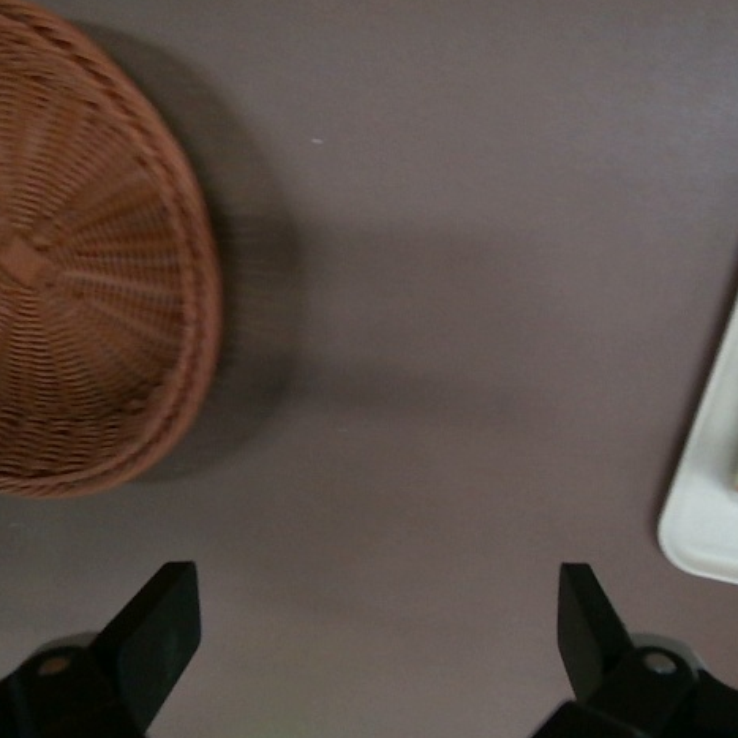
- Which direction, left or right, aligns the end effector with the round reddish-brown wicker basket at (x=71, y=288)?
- The round reddish-brown wicker basket at (x=71, y=288) is positioned to the gripper's left.
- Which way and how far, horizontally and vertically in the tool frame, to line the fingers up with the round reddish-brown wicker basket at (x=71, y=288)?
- Aligning the claw with the round reddish-brown wicker basket at (x=71, y=288) in gripper coordinates takes 8.3 inches to the left and 2.8 inches up.
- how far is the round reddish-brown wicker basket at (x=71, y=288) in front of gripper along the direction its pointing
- Measured along the approach axis, the fingertips are short of the round reddish-brown wicker basket at (x=71, y=288) by 9.2 inches.
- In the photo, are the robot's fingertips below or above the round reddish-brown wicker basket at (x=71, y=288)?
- The robot's fingertips appear below the round reddish-brown wicker basket at (x=71, y=288) in the photo.
